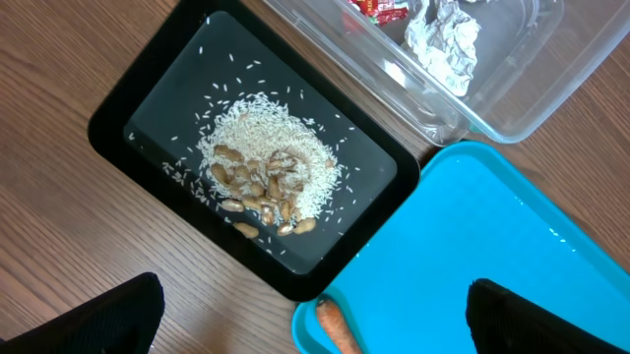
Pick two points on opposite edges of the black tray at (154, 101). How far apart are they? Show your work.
Physical size: about 27.5 cm
Edges: (140, 55), (371, 234)
Apparent size = sqrt((371 - 140)^2 + (234 - 55)^2) = 292 px
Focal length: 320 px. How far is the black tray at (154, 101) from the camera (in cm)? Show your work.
Depth = focal length * physical size / apparent size = 320 * 27.5 / 292 = 30.1 cm
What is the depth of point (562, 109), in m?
0.340
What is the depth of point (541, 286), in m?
0.368
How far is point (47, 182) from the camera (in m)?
0.330
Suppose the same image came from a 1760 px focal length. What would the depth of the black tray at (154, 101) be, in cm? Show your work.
Depth = focal length * physical size / apparent size = 1760 * 27.5 / 292 = 165.8 cm
